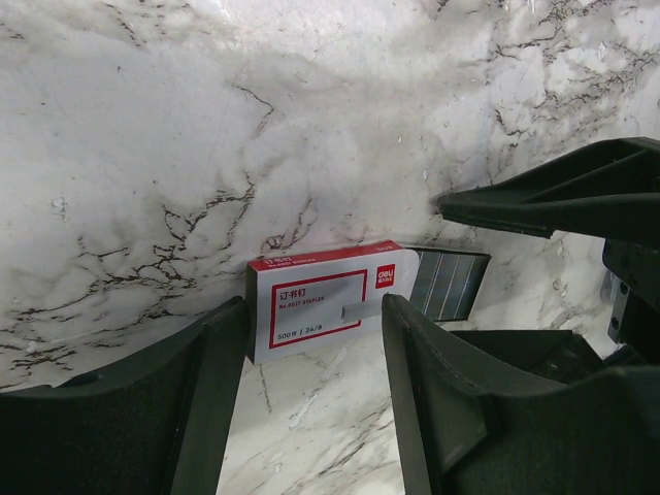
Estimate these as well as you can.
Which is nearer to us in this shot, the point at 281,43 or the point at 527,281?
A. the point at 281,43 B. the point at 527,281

A.

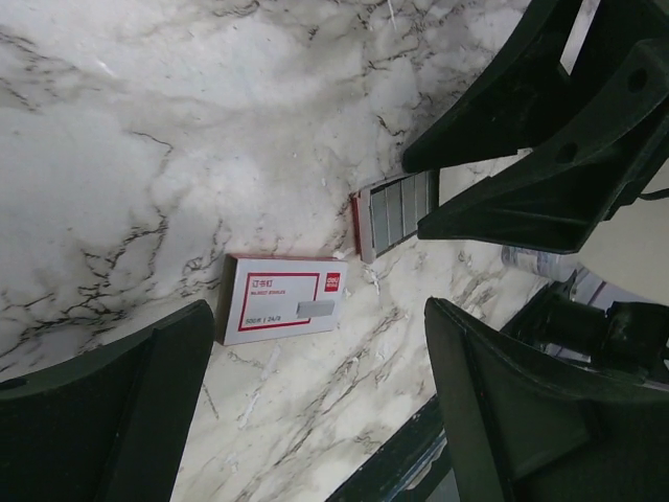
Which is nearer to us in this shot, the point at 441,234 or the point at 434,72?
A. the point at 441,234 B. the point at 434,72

A.

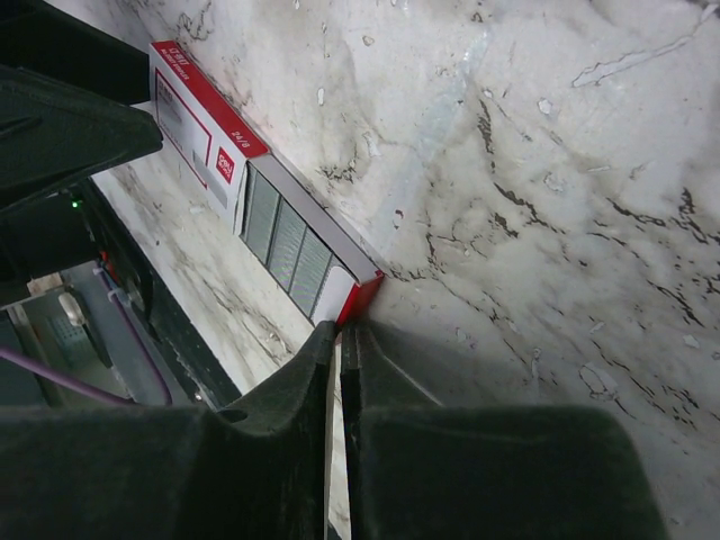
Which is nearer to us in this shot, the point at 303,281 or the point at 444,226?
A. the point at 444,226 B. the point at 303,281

A.

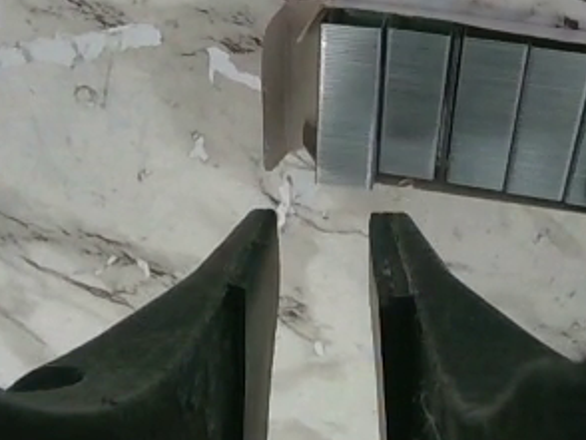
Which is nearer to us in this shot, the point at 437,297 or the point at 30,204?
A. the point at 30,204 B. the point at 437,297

B.

